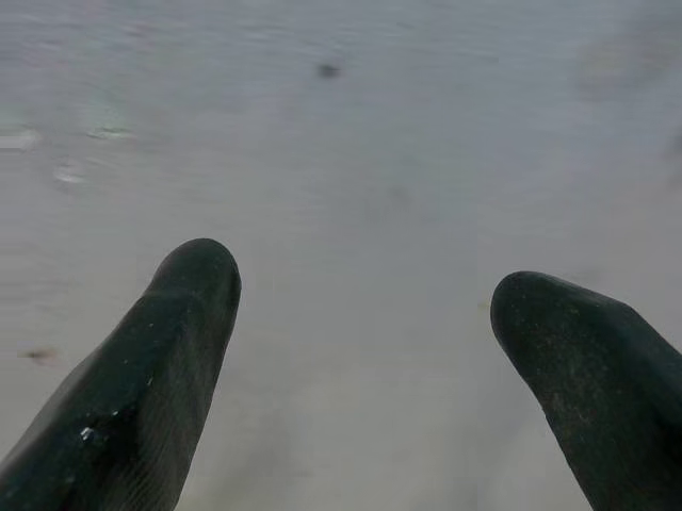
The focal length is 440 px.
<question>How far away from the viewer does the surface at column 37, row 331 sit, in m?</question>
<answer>0.265 m</answer>
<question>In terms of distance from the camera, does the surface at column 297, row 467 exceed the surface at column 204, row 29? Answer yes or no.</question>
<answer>yes</answer>
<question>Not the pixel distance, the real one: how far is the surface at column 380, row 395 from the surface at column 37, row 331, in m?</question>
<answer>0.250 m</answer>
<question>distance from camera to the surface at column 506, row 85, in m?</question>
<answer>0.225 m</answer>
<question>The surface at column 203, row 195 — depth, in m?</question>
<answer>0.231 m</answer>
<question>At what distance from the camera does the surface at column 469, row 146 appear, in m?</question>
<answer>0.242 m</answer>
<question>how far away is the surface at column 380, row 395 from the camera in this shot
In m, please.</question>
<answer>0.362 m</answer>
